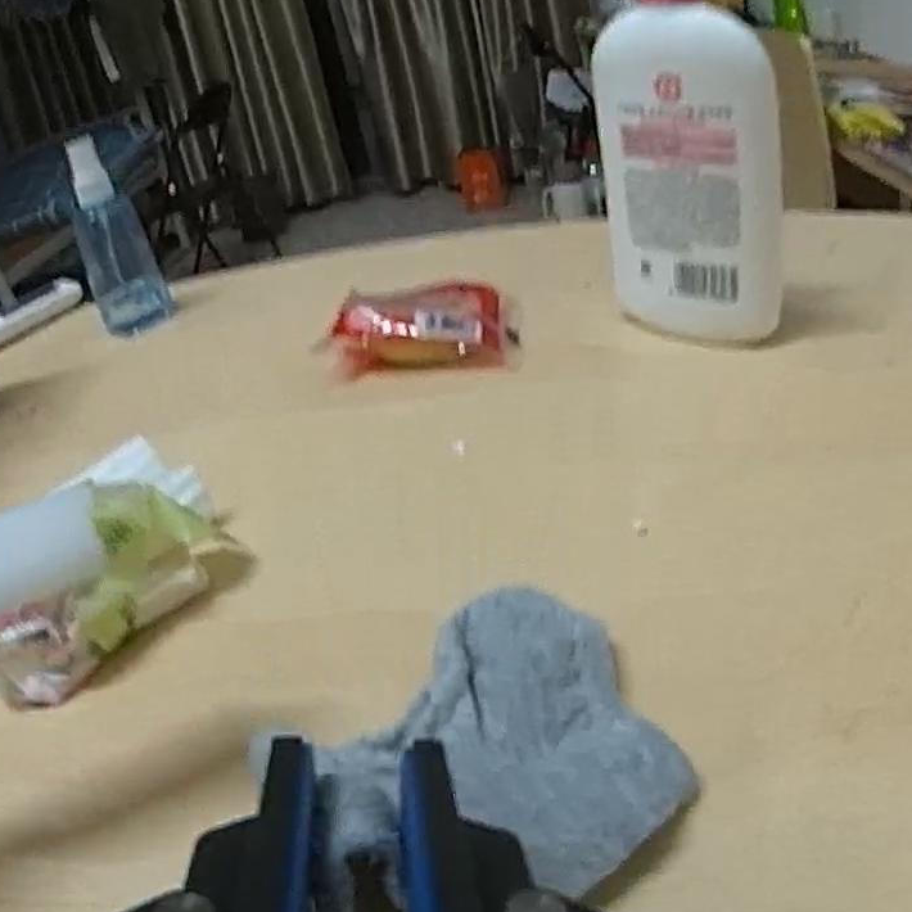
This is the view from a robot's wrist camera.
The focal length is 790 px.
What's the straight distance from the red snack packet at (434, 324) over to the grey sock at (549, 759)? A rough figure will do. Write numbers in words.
twenty-two centimetres
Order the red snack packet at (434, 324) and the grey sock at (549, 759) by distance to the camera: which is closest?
the grey sock
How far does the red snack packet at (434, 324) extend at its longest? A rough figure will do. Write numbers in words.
eight centimetres
